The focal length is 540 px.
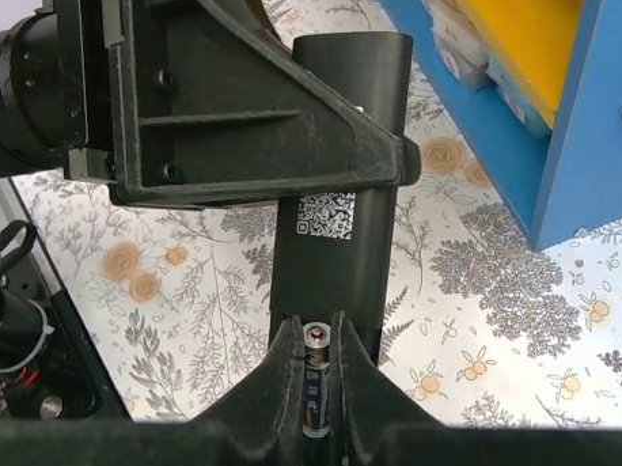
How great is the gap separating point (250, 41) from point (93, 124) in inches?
2.17

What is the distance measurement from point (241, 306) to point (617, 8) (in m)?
0.32

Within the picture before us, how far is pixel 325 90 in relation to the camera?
0.16 metres

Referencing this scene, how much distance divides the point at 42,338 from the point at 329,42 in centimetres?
39.3

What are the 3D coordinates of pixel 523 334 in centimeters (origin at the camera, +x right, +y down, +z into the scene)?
(15.1, 7.2, 37.0)

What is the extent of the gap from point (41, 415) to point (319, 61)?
39.5cm

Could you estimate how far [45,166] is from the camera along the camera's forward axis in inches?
8.60

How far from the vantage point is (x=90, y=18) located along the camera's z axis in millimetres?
172

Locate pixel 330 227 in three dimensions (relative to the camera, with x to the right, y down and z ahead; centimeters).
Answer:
(0.6, -0.2, 16.2)

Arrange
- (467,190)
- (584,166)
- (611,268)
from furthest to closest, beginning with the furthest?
1. (467,190)
2. (611,268)
3. (584,166)

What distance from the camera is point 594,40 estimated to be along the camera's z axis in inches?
8.93

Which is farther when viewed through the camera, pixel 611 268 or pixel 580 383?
pixel 611 268

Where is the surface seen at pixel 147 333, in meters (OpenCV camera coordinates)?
(-0.137, 0.084, 0.447)

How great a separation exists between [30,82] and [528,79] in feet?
0.81

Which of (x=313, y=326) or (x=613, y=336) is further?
(x=613, y=336)

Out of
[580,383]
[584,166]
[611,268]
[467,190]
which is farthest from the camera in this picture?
[467,190]

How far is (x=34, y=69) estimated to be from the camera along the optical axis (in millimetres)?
191

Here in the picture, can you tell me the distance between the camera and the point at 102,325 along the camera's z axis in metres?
0.46

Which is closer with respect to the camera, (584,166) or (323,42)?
(323,42)

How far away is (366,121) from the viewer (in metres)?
0.15

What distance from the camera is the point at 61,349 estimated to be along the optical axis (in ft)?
1.49

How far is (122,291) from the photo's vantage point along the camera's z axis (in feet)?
1.55
